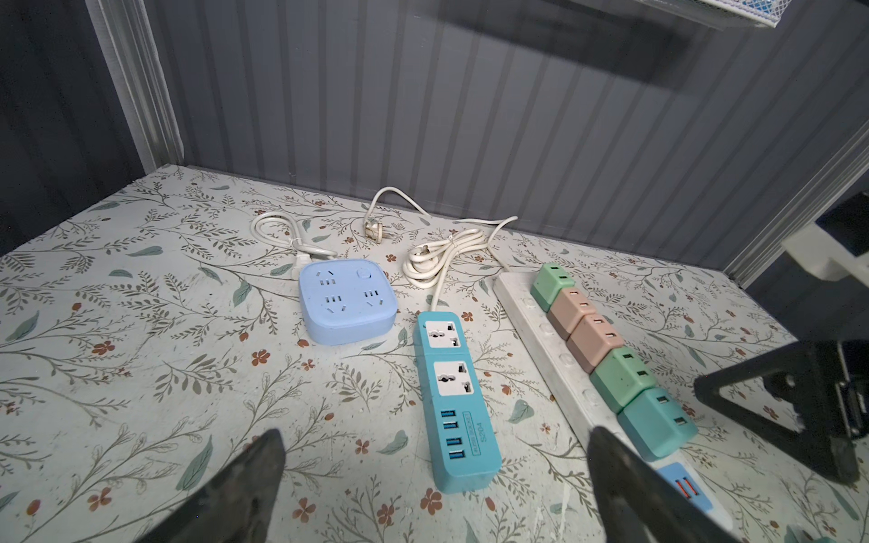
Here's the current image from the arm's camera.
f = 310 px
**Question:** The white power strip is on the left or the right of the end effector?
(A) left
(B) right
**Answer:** (B) right

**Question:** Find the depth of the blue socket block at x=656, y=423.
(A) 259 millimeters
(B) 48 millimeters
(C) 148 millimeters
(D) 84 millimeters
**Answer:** (A) 259 millimeters

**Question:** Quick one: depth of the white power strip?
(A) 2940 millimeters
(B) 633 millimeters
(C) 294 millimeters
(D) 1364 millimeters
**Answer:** (C) 294 millimeters

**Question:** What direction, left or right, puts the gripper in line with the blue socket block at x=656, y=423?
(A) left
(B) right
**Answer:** (B) right

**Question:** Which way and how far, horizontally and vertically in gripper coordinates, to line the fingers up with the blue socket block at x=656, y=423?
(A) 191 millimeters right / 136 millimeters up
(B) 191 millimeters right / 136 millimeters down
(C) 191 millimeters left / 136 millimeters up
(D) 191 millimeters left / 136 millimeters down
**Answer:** (B) 191 millimeters right / 136 millimeters down

